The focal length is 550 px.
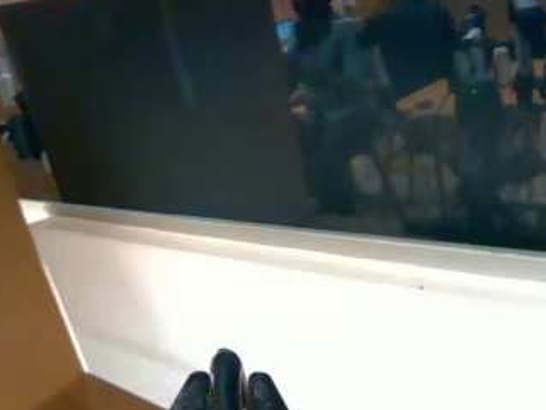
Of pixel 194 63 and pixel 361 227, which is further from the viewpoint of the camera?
pixel 194 63

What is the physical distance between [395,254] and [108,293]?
0.586m

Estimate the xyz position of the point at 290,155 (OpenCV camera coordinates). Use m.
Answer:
(0.022, -0.069, 0.776)

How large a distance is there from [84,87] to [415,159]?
643 millimetres

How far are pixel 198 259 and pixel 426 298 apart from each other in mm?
334

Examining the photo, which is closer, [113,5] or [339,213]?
[339,213]

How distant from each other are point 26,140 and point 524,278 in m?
0.996

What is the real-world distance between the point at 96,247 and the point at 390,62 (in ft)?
1.949

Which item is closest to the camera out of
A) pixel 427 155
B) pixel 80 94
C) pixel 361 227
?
pixel 427 155

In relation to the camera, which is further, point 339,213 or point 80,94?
point 80,94

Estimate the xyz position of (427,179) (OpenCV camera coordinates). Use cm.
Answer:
(18.0, -3.0, 66.5)

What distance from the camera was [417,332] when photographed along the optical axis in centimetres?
59.7

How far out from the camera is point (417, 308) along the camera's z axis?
58.5cm

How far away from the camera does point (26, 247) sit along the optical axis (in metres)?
1.086

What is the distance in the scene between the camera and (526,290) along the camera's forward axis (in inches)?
20.39

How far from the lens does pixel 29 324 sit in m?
1.094

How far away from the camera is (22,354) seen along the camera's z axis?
108.1 centimetres

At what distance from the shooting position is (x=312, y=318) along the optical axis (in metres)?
0.685

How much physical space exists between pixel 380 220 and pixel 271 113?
0.207 meters

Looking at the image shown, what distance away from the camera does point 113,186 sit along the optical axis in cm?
105.3

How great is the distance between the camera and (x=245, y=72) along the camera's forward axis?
76.8 centimetres

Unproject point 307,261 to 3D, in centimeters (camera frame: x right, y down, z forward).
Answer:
(3.9, 6.7, 66.7)

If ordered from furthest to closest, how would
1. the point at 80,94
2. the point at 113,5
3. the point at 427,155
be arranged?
1. the point at 80,94
2. the point at 113,5
3. the point at 427,155
